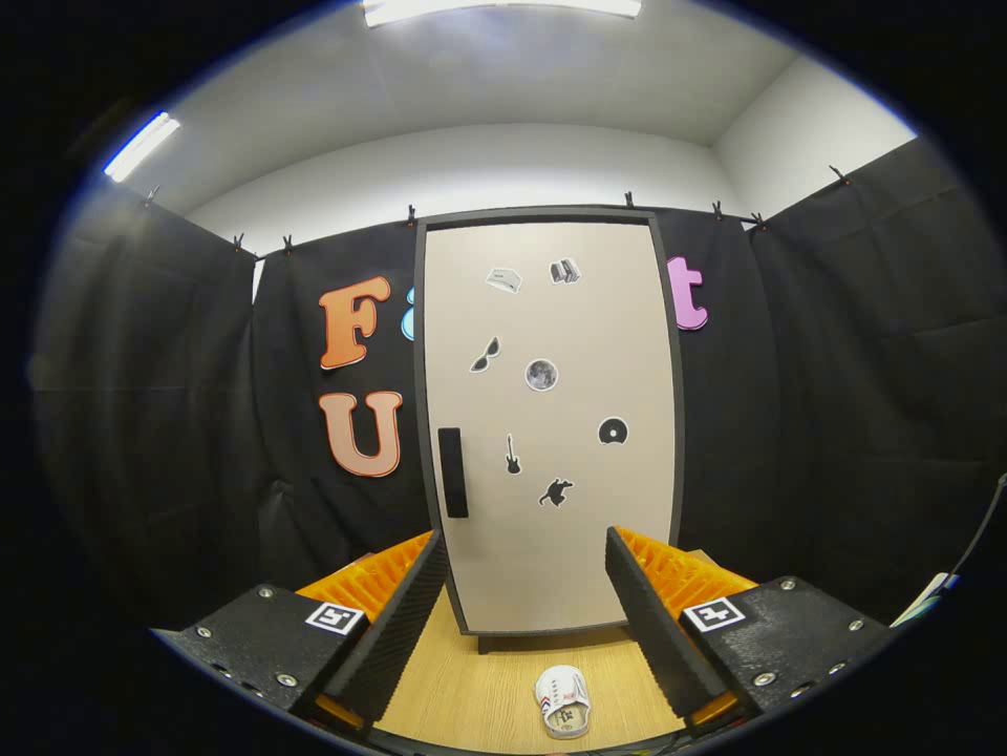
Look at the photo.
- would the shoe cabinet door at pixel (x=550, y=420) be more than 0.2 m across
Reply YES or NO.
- YES
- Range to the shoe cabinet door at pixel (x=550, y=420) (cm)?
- 48.1 cm
